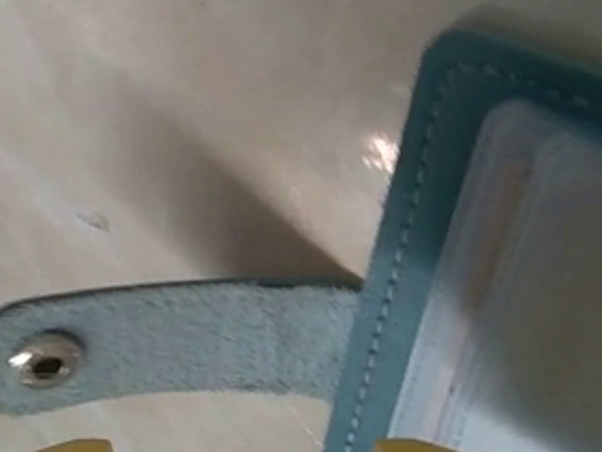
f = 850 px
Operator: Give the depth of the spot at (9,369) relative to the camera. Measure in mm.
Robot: 113 millimeters
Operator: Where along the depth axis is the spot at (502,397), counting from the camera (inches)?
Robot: 4.2 inches
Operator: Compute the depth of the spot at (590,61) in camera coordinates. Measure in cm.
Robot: 9.3 centimeters
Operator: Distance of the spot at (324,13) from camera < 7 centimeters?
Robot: no
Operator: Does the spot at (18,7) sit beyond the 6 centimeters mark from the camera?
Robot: yes
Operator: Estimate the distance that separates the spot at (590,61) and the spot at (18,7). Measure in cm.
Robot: 9.4 centimeters
